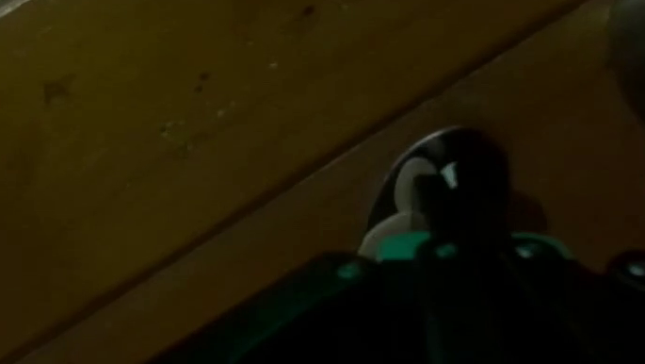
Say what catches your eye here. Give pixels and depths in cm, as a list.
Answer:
- spoon (444, 144): 18.8 cm

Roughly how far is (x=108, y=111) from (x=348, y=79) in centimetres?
6.6

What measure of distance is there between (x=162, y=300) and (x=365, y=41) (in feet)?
0.294

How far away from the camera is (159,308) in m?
0.189

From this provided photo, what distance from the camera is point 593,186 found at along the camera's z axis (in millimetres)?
193

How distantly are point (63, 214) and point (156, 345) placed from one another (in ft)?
0.142

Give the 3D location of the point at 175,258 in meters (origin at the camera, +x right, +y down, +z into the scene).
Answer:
(-0.040, 0.021, 0.189)

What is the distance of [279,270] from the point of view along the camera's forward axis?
189mm

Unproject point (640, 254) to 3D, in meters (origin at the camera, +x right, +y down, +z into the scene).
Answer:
(0.057, 0.013, 0.124)

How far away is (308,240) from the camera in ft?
0.622

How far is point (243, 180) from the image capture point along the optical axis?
0.189 m

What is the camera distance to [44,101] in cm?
18.7

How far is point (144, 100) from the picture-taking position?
0.616 ft

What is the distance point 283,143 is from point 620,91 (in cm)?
9.6

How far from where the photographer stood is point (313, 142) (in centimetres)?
18.9
